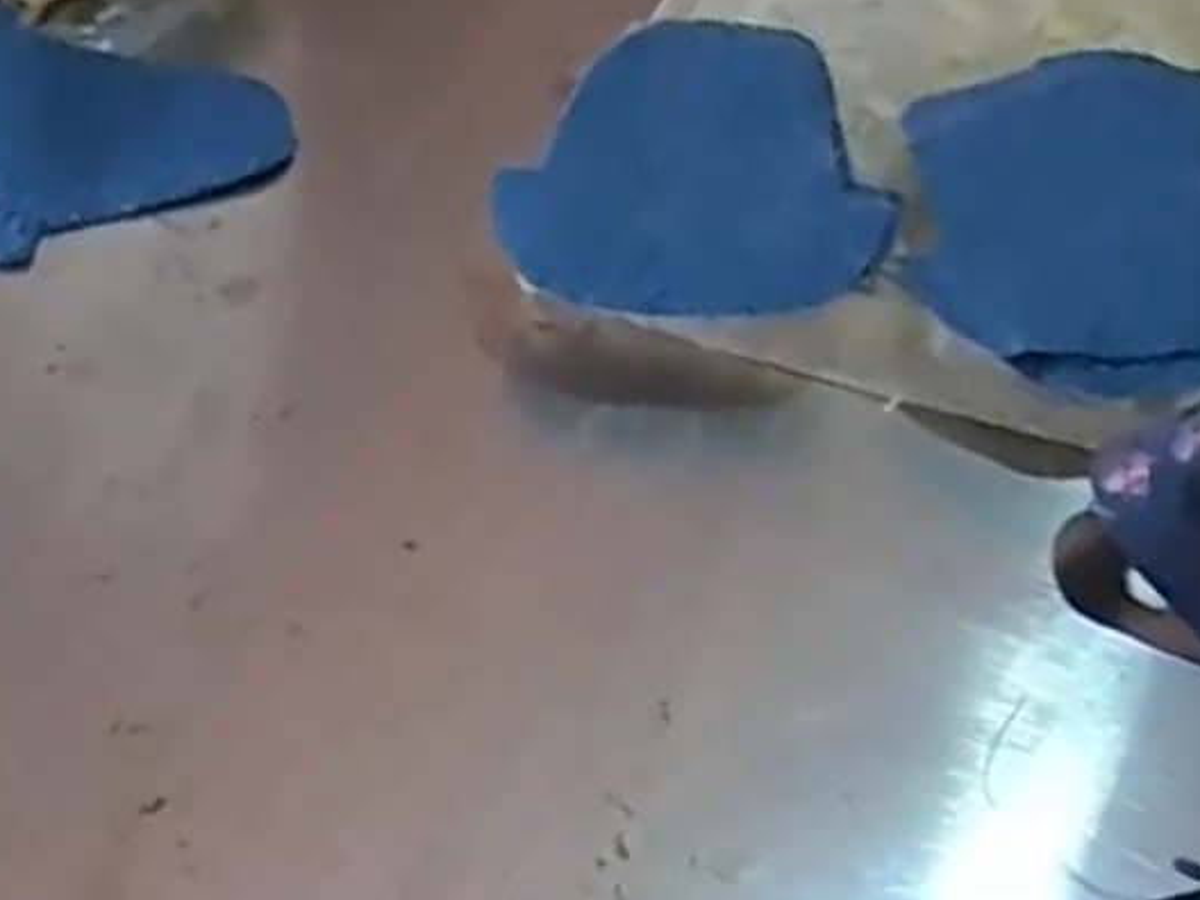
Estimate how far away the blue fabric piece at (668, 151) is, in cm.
50.0
